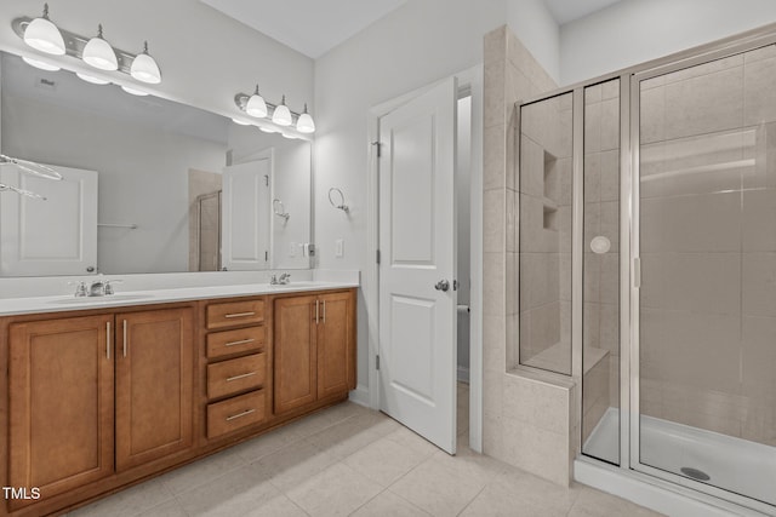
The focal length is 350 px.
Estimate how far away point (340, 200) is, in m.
2.69
